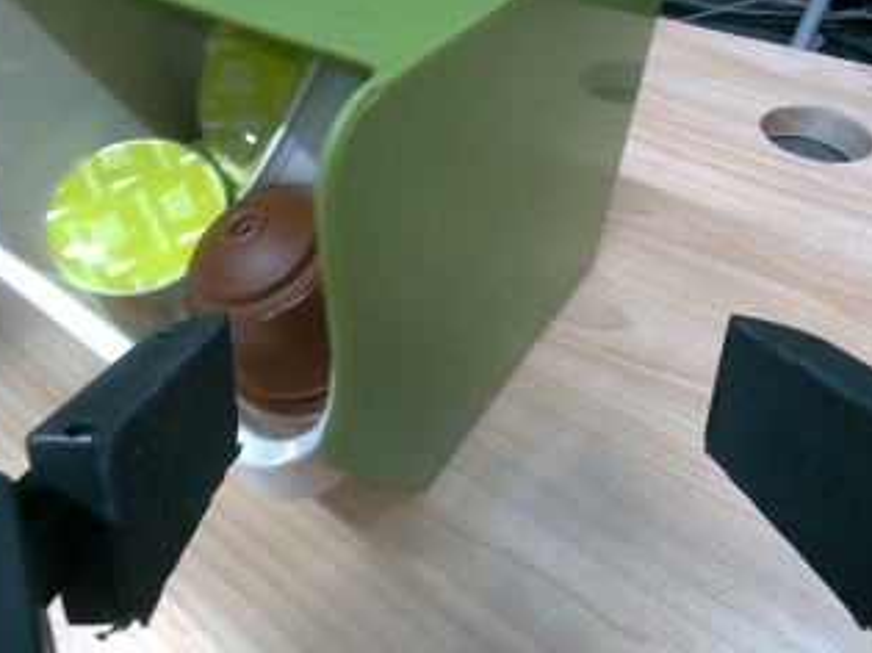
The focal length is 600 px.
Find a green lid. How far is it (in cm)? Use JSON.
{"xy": [137, 203], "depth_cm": 18.0}
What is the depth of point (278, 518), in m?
0.174
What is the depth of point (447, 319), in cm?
13.0
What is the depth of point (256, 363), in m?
0.122
